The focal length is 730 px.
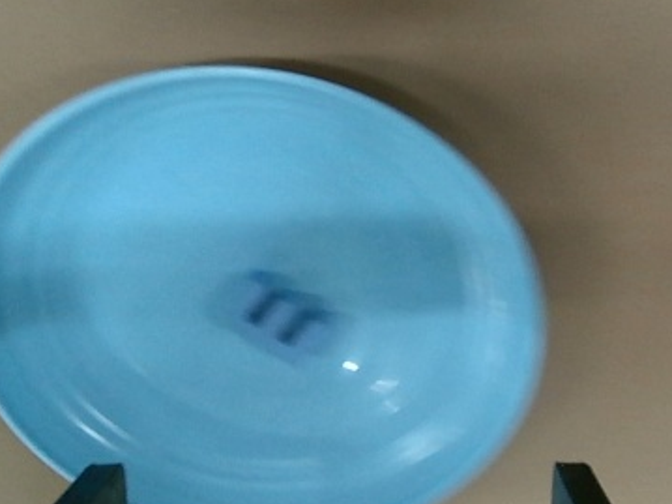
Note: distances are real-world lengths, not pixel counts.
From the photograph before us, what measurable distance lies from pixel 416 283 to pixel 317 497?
4.06 inches

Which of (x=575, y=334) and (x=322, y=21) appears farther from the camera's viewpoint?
(x=575, y=334)

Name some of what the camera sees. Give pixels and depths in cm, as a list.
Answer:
- blue plate (103,216): 25.4 cm

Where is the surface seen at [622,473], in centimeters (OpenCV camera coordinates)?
(12.2, 9.4, 30.7)

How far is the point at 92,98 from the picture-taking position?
0.21 m

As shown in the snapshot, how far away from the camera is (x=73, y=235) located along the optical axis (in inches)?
10.11

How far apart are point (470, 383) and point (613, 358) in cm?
5.8

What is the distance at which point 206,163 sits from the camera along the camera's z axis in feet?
0.80

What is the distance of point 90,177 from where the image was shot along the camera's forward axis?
245mm

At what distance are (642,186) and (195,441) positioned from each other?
0.20 meters

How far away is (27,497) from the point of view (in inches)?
13.08

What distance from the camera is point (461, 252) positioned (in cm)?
24.8

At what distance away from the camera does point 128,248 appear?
0.854 ft

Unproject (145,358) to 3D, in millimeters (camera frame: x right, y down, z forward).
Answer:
(-72, 40, 284)

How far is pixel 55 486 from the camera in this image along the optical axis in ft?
1.08

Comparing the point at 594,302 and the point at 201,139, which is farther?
the point at 594,302

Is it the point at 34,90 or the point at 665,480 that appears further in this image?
the point at 665,480

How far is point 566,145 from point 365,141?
0.07 m
